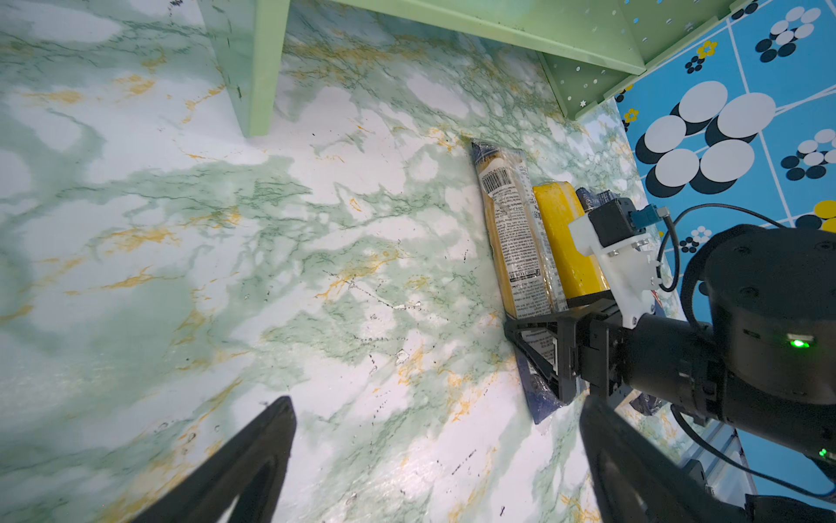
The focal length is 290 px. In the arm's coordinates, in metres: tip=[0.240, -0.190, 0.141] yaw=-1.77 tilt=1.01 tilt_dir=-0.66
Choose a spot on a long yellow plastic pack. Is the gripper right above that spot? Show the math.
Long yellow plastic pack: at (579, 269)
Where the gripper would land: (319, 393)
Error right in the image ~ 0.282 m
Error up in the image ~ 0.121 m
Image right, in the arm's axes = (cos(yaw), sin(yaw)) = (cos(-1.77), sin(-1.77)) = (-0.198, -0.980)
Image up, in the arm's axes = (-sin(yaw), cos(yaw)) = (0.980, -0.198)
Move = error right * image right + error up * image up = 0.282 * (-0.198, -0.980) + 0.121 * (0.980, -0.198) = (0.063, -0.300) m
Goal = tip + move = (0.240, -0.190) + (0.063, -0.300) = (0.303, -0.490) m
Length of the move = sqrt(0.063**2 + (-0.300)**2) = 0.307 m
Lined up (within 0.02 m)? 0.307 >= 0.02, so no
